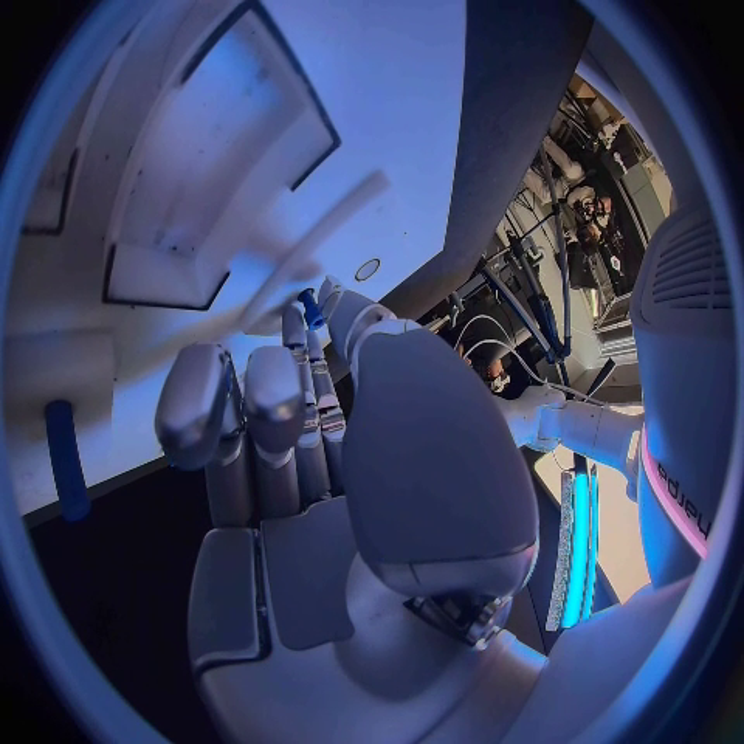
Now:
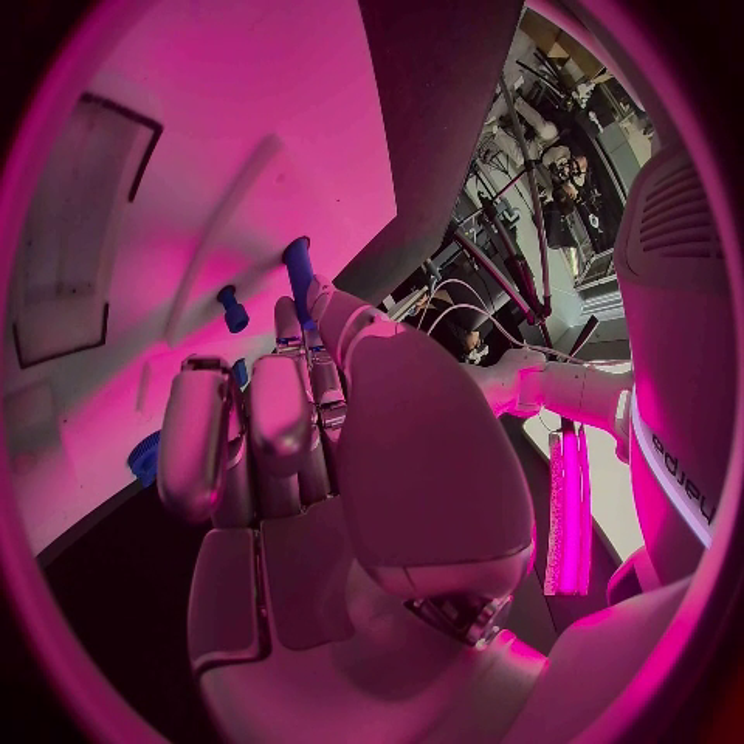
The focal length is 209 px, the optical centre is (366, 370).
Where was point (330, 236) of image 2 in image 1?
[393, 262]
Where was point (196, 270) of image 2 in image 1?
[294, 268]
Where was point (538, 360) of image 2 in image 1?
[558, 397]
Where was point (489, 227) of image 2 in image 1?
[513, 263]
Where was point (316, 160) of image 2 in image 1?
[403, 199]
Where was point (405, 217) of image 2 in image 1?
[447, 252]
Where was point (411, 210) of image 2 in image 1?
[453, 246]
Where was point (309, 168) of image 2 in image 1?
[396, 204]
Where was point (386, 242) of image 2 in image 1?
[428, 272]
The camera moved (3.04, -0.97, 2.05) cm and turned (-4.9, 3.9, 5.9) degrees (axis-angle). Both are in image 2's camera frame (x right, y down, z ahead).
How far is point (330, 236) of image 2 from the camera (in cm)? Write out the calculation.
Same point in image 1: (393, 262)
Lens distortion: too large to triangulate
Estimated depth ~ 14.6 cm
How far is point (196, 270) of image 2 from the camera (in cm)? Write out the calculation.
Same point in image 1: (294, 268)
Lens distortion: too large to triangulate
Estimated depth ~ 7.5 cm
